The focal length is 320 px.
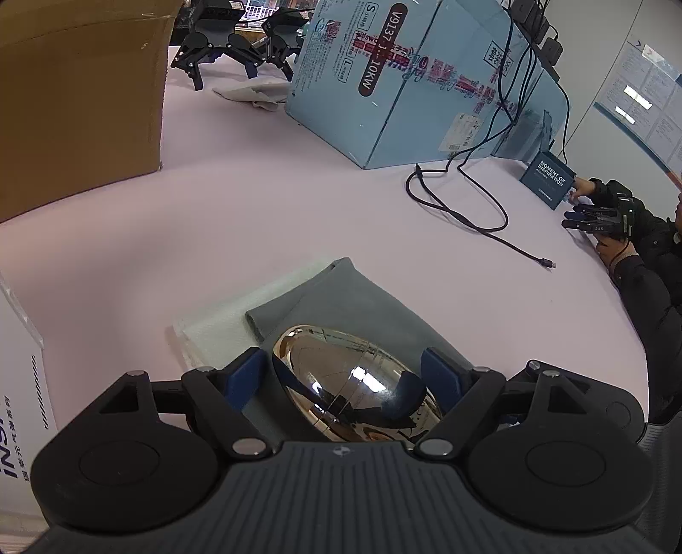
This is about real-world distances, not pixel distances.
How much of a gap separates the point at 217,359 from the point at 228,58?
71.3 centimetres

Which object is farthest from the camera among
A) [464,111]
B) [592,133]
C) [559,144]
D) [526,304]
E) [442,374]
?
[559,144]

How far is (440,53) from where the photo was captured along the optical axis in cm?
28.5

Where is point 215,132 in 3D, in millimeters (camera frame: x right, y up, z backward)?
(-148, 170, -325)

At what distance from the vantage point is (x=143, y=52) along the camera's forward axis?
15.0cm

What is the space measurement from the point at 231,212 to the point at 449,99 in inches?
12.98

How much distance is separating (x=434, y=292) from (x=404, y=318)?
8.6 centimetres

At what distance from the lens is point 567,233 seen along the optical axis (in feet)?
1.832

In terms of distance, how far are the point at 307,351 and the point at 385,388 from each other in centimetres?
3.7

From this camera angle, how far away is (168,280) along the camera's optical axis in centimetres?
18.2

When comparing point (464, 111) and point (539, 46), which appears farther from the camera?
point (539, 46)

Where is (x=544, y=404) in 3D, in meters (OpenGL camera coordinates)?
(0.057, -0.036, -0.072)

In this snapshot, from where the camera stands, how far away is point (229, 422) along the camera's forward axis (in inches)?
2.71

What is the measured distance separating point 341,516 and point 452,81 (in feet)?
1.469

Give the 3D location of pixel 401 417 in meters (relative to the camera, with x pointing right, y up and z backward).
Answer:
(0.025, -0.058, -0.122)

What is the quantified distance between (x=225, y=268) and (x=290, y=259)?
0.159 feet

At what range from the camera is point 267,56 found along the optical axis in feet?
1.744

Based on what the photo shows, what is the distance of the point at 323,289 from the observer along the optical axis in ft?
0.601

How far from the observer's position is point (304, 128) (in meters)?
0.406

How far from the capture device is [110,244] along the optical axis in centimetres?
18.2

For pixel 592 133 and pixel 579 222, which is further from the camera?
pixel 592 133

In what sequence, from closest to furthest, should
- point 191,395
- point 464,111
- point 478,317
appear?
point 191,395 → point 478,317 → point 464,111

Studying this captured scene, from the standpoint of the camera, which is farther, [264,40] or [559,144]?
[559,144]
